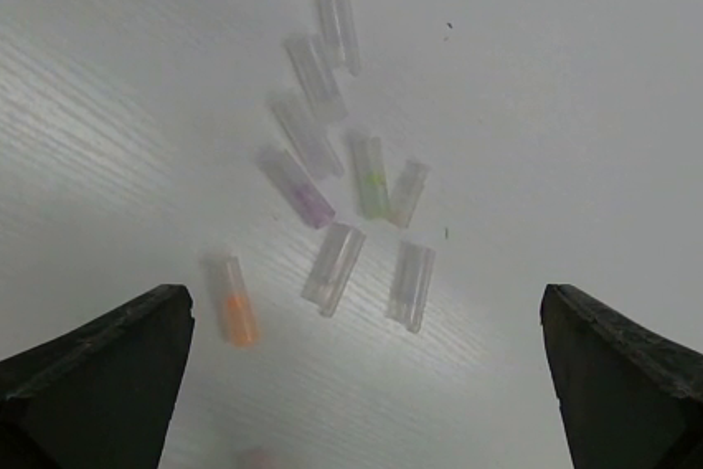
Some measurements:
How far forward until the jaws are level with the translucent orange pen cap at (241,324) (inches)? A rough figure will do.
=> Still 3 in.
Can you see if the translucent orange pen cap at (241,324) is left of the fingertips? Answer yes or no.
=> Yes.
